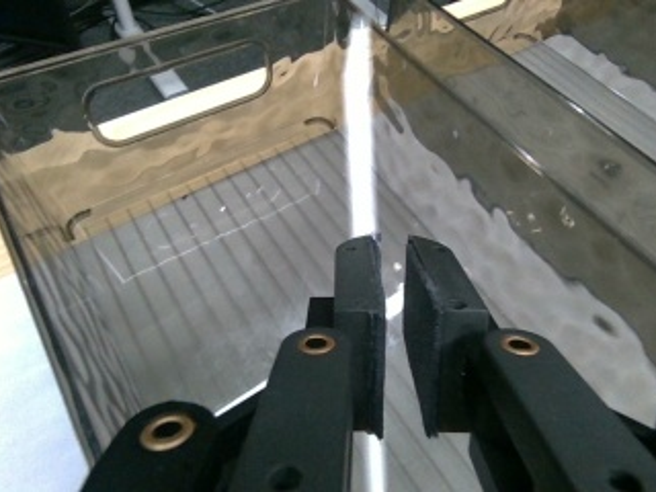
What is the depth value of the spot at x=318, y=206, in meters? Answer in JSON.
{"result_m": 0.228}

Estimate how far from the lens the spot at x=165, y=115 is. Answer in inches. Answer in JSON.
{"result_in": 8.2}

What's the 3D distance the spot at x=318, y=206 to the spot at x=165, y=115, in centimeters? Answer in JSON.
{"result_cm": 8.3}

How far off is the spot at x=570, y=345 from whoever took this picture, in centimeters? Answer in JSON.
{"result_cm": 18.9}

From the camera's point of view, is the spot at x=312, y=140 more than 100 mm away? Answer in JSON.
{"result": true}

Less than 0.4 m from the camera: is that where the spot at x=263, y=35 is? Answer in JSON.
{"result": true}

